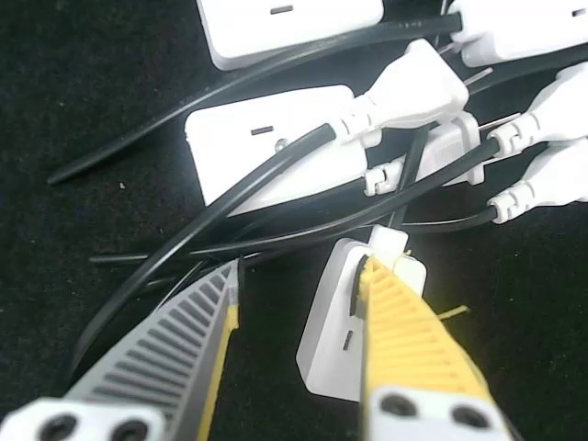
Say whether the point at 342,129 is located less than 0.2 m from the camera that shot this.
Yes.
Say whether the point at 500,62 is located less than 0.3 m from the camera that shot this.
Yes.
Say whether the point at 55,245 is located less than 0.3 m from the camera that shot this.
Yes.
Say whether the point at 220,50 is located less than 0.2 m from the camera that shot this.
Yes.
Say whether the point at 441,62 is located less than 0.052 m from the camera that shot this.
No.
